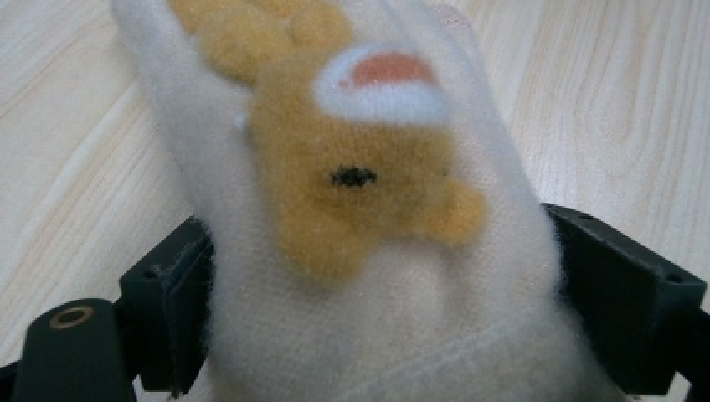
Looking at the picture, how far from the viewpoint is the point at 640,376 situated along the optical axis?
0.213 feet

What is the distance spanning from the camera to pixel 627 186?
116 mm

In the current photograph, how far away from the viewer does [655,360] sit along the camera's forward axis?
0.064m

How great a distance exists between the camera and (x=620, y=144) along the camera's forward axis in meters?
0.121

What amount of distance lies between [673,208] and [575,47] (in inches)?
2.59

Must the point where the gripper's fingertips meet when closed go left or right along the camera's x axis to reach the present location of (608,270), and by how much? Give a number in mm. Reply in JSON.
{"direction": "right", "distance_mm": 40}

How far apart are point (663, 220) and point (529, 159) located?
0.146 ft

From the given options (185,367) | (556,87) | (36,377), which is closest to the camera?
(36,377)

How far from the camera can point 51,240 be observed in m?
0.104

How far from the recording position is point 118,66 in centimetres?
12.6

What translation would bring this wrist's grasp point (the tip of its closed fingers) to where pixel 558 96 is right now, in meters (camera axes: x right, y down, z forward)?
(0.062, -0.044, 0.014)

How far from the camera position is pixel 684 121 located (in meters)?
0.125

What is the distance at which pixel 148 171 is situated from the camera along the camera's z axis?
112 mm

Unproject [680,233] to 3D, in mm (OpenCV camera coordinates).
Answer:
(101, 10, 111)

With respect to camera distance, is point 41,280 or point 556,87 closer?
point 41,280

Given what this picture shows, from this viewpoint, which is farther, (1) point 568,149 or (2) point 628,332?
(1) point 568,149

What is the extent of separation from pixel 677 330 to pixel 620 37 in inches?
4.80

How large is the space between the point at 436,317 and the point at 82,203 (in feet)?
0.354

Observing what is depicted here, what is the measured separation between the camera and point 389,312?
0.060 m

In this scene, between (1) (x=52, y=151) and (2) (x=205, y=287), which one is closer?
(2) (x=205, y=287)

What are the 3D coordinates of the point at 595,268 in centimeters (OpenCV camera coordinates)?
(4.9, 1.4, 7.3)

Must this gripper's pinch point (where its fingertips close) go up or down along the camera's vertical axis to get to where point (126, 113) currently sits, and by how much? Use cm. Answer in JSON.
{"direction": "up", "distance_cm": 3.7}

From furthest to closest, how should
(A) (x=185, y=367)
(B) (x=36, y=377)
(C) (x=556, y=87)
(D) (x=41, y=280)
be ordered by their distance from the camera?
(C) (x=556, y=87)
(D) (x=41, y=280)
(A) (x=185, y=367)
(B) (x=36, y=377)

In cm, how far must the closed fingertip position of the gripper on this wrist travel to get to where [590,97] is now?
8.6

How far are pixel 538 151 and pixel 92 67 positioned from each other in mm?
154

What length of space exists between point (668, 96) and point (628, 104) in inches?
0.63

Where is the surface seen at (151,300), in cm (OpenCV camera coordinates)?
(-3.5, 1.7, 6.2)
